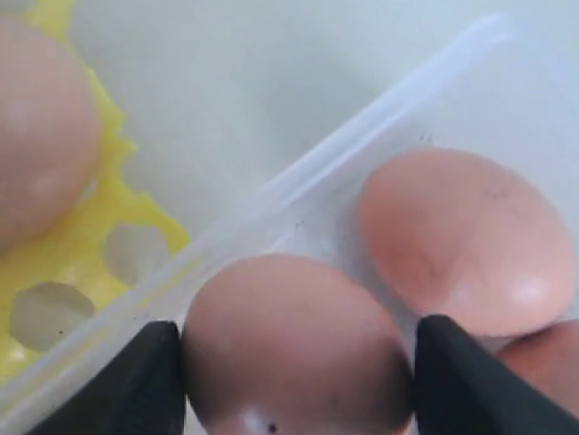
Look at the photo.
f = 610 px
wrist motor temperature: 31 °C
Prompt: Which object lies further away from the lens, pixel [132, 188] or pixel [105, 383]?
Response: Pixel [132, 188]

Prompt: Report the depth value at pixel [10, 422]. [cm] No need to be exact.
Response: Approx. 16 cm

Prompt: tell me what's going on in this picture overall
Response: a dark two-fingered gripper is around a brown egg at the bottom of the view, with more brown eggs in a clear plastic container on the right. on the left, another egg sits on a yellow holder with holes in it, and the surface behind is pale.

Prompt: The brown egg near [298, 373] is how far from the camera? [cm] No need to be exact.
Response: Approx. 11 cm

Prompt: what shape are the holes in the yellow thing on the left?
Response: the holes are roughly round.

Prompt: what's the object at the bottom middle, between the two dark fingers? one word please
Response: egg

Prompt: Not the pixel distance, the real one: how far is the brown egg near [298, 373] from pixel [132, 188]? [cm] No need to be exact.
Response: Approx. 9 cm

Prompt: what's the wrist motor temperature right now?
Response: it's 31 °c

